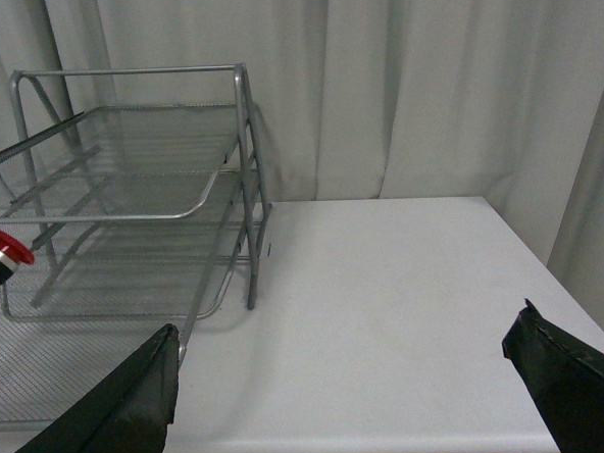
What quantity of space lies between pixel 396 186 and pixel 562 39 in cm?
30.8

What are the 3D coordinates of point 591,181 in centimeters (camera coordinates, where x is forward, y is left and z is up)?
(63.2, -44.8, 7.0)

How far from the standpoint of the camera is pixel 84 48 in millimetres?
581

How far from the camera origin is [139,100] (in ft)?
2.052

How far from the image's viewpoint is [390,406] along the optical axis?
37.5 cm

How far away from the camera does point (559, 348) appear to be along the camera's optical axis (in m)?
0.082

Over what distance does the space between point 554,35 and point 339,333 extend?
0.515 meters

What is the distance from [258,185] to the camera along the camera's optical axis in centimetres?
66.1

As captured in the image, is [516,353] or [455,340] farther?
[455,340]

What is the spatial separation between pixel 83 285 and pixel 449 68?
59.5 centimetres

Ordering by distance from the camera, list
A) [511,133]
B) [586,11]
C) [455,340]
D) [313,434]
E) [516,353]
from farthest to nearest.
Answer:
[511,133]
[586,11]
[455,340]
[313,434]
[516,353]

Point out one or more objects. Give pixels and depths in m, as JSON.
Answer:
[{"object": "white table", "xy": [408, 282], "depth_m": 0.532}, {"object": "pale curtain", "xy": [426, 86], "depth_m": 0.613}]

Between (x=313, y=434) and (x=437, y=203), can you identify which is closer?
(x=313, y=434)

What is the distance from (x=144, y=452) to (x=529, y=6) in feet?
2.262

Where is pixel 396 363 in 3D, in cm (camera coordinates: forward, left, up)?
(41.7, -9.7, -14.2)

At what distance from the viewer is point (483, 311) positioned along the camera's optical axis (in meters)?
0.484

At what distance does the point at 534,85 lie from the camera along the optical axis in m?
0.622

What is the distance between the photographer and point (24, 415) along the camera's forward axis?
0.346m
